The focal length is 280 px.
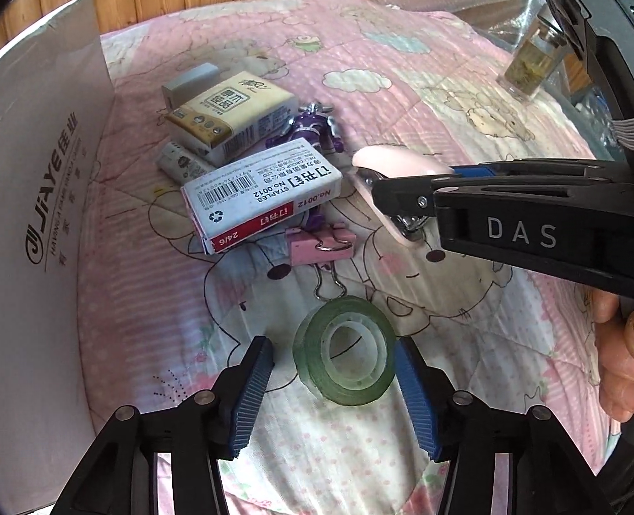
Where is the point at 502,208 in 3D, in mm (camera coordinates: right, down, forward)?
(44, -12, 56)

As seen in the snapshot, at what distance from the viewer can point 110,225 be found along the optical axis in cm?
13.5

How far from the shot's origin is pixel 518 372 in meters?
0.128

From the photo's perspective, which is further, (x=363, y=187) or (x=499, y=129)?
(x=499, y=129)

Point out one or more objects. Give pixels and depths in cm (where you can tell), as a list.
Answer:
- tissue pack [234,112]: 15.1 cm
- white cardboard container [27,221]
- pink cartoon quilt [427,118]: 21.7 cm
- pink binder clip [321,245]: 13.3 cm
- green tape roll [345,349]: 12.5 cm

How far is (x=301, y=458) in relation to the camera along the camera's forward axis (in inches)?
3.96

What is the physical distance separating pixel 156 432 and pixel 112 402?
6.5cm

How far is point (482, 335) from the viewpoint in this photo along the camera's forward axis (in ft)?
0.449

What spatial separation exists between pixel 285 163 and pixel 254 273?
5.6 centimetres

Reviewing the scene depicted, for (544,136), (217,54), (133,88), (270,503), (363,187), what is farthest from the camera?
(544,136)

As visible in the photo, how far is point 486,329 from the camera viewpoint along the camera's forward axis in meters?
0.138

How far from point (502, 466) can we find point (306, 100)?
28.9cm

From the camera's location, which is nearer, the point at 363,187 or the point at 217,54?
the point at 363,187

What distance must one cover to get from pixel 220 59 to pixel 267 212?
227mm

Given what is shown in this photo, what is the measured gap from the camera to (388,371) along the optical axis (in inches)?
4.54

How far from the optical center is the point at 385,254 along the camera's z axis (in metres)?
0.150

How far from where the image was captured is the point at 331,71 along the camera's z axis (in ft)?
0.758

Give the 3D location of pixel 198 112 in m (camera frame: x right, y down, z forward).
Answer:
(-0.074, -0.090, 0.148)
